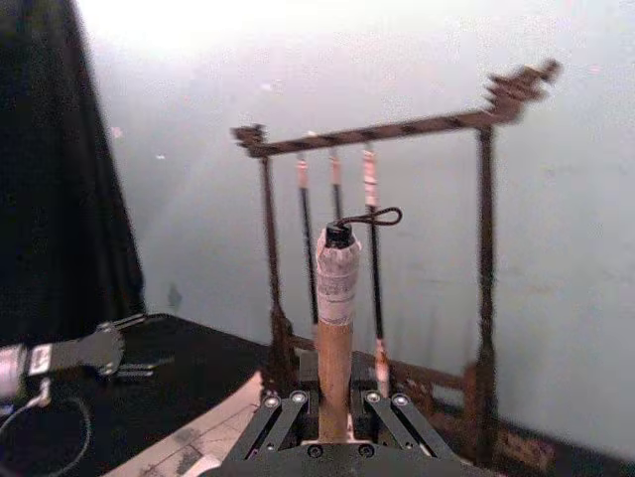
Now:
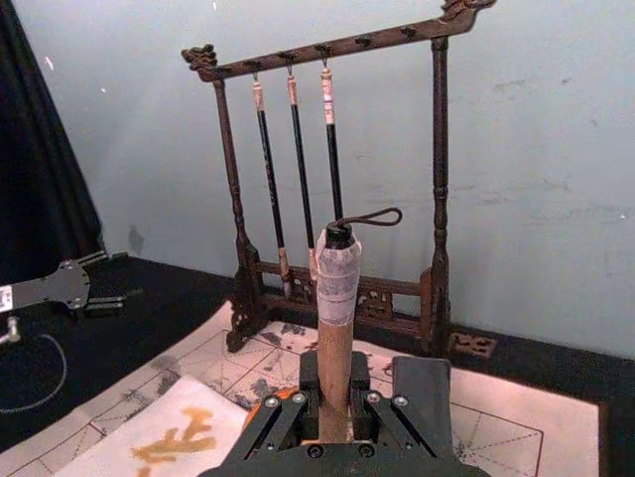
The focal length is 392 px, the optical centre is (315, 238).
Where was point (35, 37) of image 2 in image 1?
[109, 111]
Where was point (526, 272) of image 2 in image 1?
[585, 372]
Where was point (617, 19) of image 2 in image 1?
out of view
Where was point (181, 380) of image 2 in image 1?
[202, 459]
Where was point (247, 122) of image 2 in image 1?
[289, 198]
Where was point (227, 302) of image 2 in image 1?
[257, 375]
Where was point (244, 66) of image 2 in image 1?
[291, 145]
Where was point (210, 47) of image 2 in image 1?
[259, 127]
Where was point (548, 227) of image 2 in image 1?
[610, 323]
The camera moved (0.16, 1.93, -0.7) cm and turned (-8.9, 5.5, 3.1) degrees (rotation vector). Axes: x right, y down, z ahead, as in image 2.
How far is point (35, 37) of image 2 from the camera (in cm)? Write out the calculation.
Same point in image 1: (109, 111)
Lens distortion: small
Without the rotation = (109, 111) rotated by (8.9, -5.5, -3.1) degrees = (33, 43)
Disparity in y = 43 - 37 = 6 px, too small to triangulate
Depth ≈ 84.7 cm
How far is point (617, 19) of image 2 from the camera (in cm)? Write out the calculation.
Same point in image 1: out of view, so can't triangulate
Depth ≈ 32.9 cm
